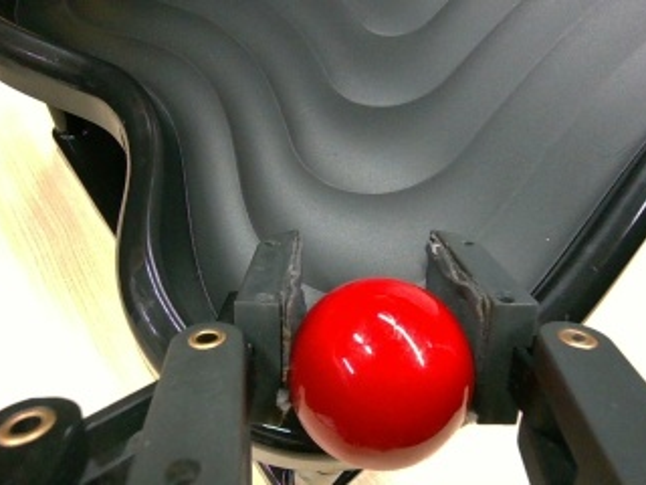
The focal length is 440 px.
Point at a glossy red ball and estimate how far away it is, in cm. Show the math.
Position in the image: (380, 370)
Edges: (289, 373), (473, 373)
Size in pixels = 473 − 289 = 184 px
True size ≈ 3.1 cm
Distance = focal length × true size / size in pixels = 440 × 3.1 / 184 = 7.4 cm
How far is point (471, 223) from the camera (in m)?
0.135
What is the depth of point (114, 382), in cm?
20.2
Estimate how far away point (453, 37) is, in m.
0.163
